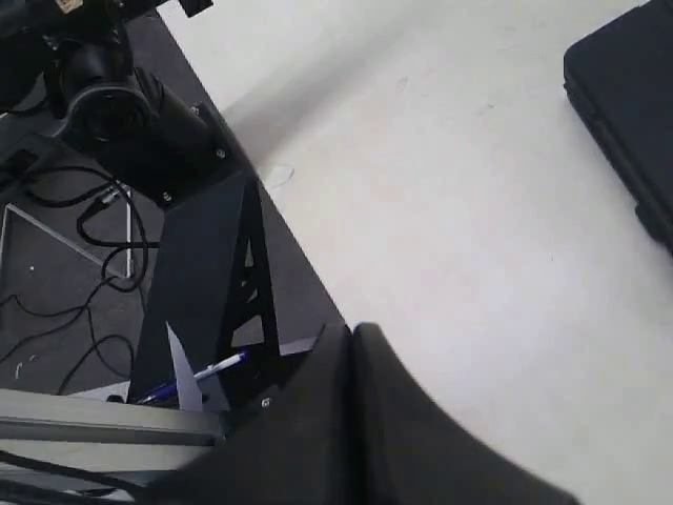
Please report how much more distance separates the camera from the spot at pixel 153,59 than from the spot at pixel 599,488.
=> The spot at pixel 153,59 sits deeper in the scene than the spot at pixel 599,488, by 1.76 m.
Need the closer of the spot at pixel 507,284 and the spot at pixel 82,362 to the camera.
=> Looking at the spot at pixel 507,284 and the spot at pixel 82,362, what sits nearer the lens is the spot at pixel 507,284.
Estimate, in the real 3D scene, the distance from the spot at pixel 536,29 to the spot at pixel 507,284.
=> The actual distance between the spot at pixel 536,29 and the spot at pixel 507,284 is close to 0.25 m.
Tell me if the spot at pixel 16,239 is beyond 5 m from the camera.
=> no
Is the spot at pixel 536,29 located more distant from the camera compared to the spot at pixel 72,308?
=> no
